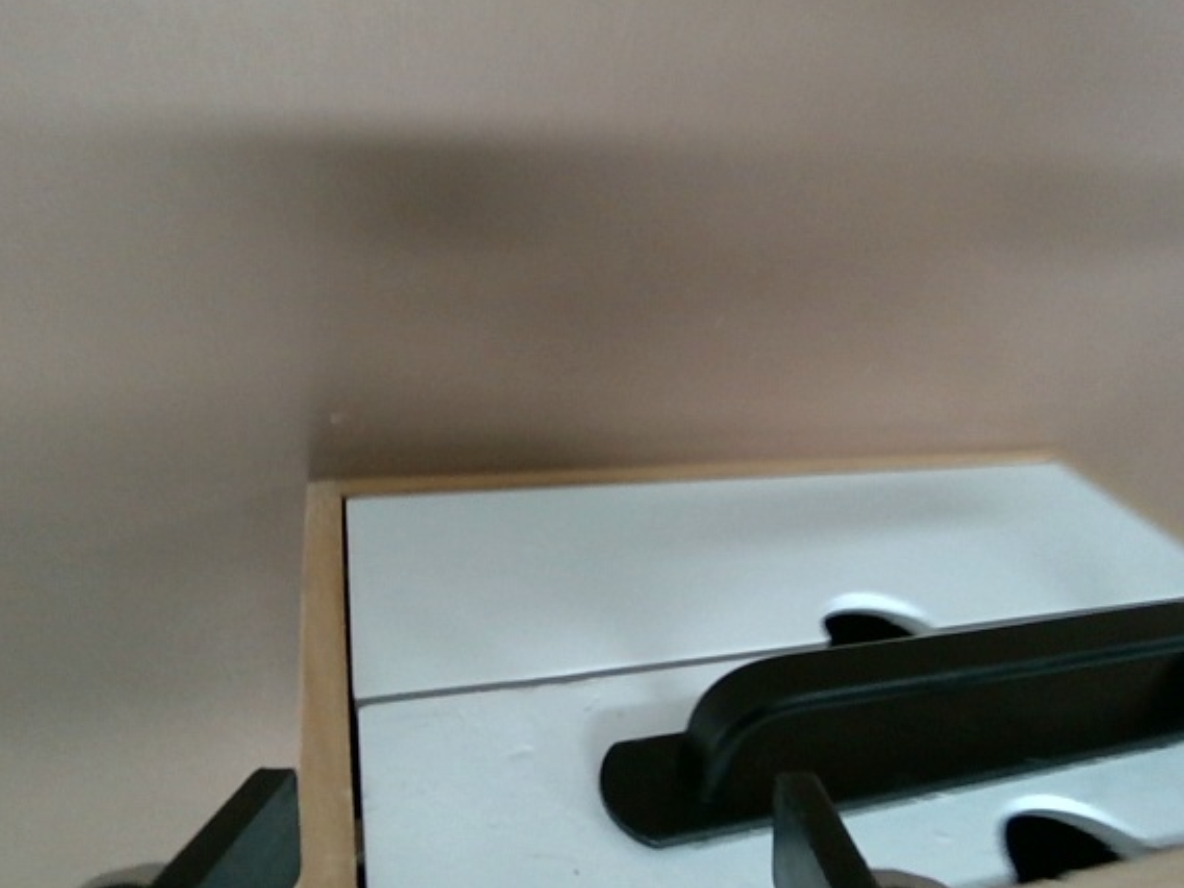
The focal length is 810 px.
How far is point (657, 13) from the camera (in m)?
0.240
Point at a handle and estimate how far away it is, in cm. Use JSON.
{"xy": [918, 705], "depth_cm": 20.9}
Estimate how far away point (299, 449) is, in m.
0.280
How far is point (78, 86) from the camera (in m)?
0.209
